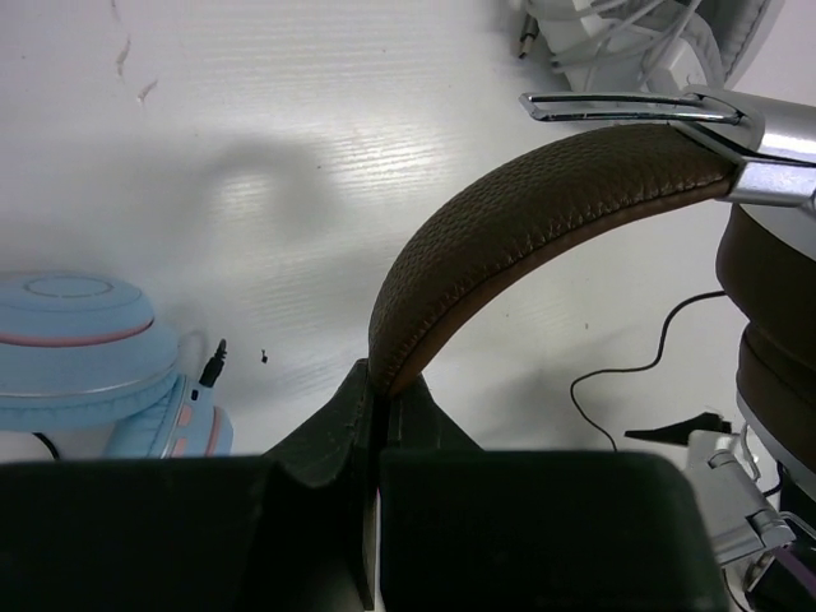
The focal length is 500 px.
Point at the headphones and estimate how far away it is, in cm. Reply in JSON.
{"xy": [610, 45], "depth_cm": 30.5}
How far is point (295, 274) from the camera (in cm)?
31.3
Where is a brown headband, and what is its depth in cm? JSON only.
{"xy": [596, 181], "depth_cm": 9.3}
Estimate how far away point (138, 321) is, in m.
0.224
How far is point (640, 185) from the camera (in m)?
0.091
